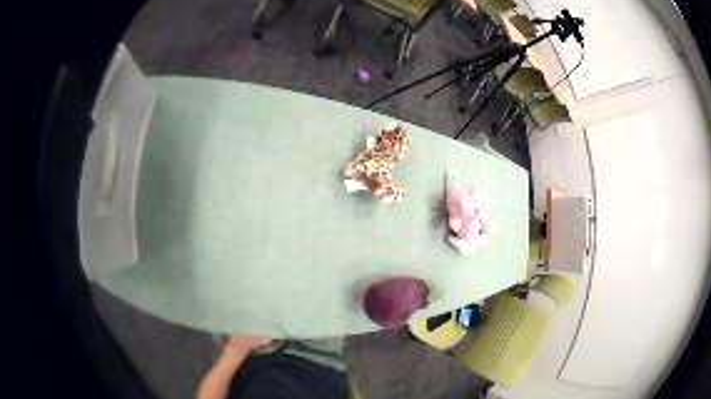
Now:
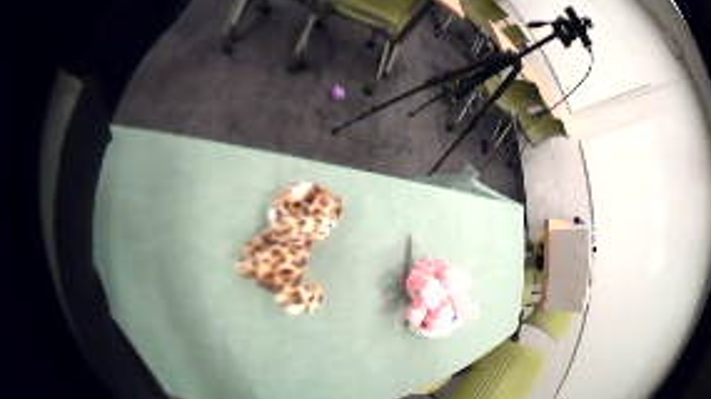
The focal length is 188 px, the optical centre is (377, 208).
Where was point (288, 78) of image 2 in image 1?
[316, 62]
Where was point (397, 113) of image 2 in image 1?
[416, 95]
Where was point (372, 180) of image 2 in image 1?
[422, 132]
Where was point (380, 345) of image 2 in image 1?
[428, 251]
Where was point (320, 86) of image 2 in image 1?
[346, 69]
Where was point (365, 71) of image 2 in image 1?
[385, 56]
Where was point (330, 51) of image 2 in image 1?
[351, 37]
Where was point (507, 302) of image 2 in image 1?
[516, 247]
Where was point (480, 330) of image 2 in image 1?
[496, 263]
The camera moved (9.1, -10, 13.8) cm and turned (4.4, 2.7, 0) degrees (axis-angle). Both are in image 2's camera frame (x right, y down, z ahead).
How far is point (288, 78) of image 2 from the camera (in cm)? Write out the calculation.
Match in image 1: (316, 62)
Lens distortion: too large to triangulate
Depth ≈ 95.5 cm
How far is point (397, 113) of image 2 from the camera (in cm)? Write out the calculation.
Match in image 1: (416, 95)
Lens distortion: too large to triangulate
Depth ≈ 131.1 cm
